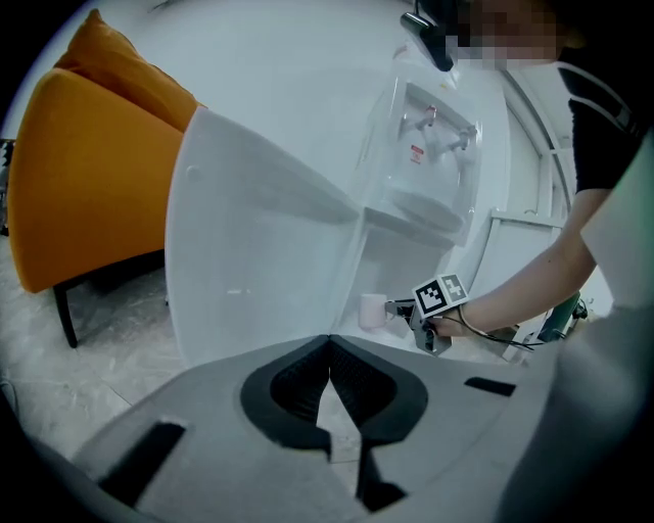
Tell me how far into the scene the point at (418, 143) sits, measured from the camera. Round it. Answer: 0.29 m
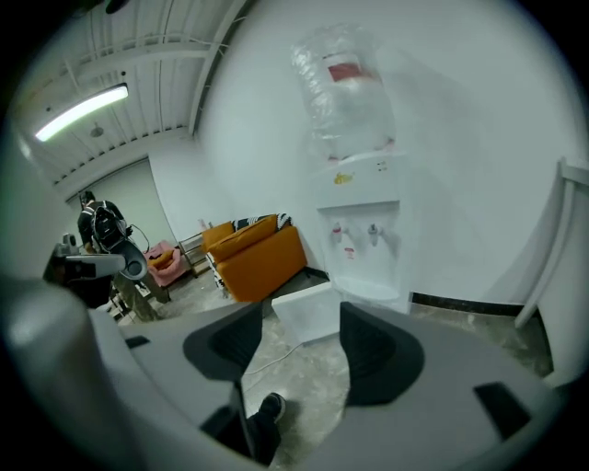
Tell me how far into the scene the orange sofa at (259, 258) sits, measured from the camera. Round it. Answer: 0.97 m
